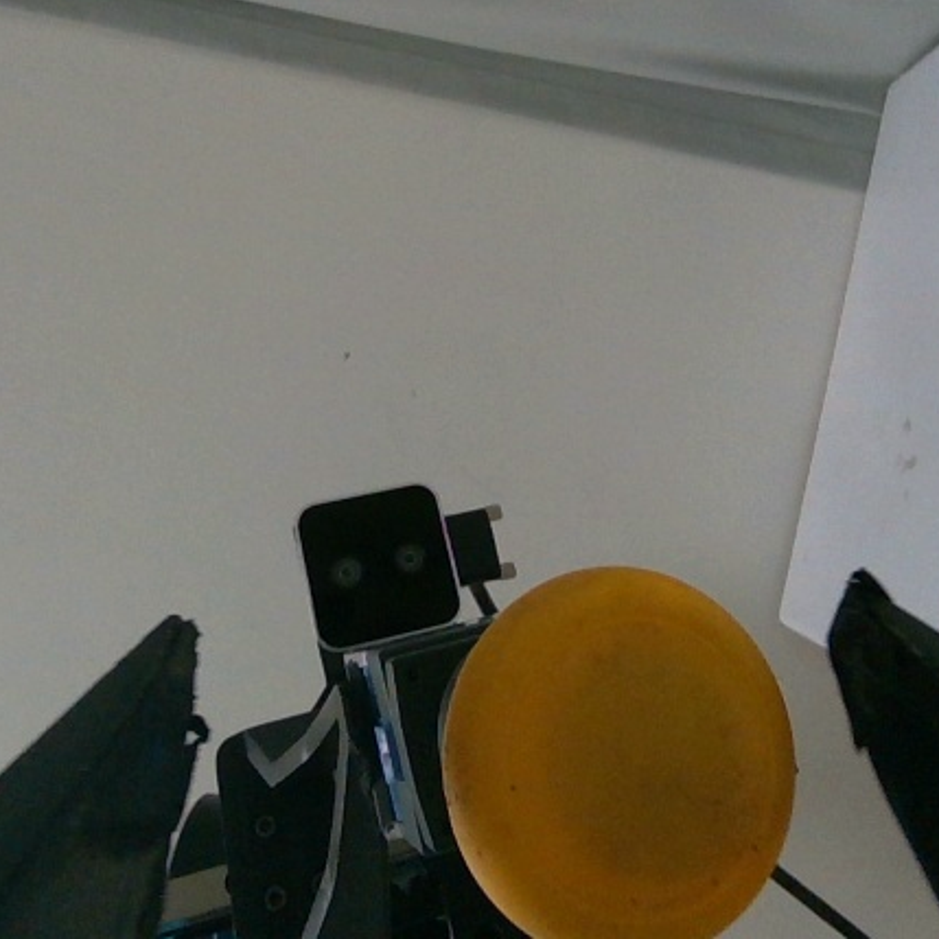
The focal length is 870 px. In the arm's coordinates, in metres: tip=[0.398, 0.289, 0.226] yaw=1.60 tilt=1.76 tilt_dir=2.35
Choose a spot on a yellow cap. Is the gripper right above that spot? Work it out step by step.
Yellow cap: at (616, 754)
Spot straight below the gripper: (492, 624)
Error right in the image ≈ -0.010 m, ignoring height (the point only appears right of the landing spot because of the viewpoint)
Error up in the image ≈ -0.010 m
Image right, in the arm's axes = (cos(yaw), sin(yaw)) = (cos(1.60), sin(1.60)) = (-0.029, 1.000)
Image up, in the arm's axes = (-sin(yaw), cos(yaw)) = (-1.000, -0.029)
Move = error right × image right + error up × image up = -0.010 × (-0.029, 1.000) + (-0.010) × (-1.000, -0.029) = (0.010, -0.010) m
Goal = tip + move = (0.398, 0.289) + (0.010, -0.010) = (0.408, 0.279) m
Distance to move = √(0.010² + (-0.010)²) = 0.014 m
Lined up (within 0.02 m)? 0.014 < 0.02, so yes
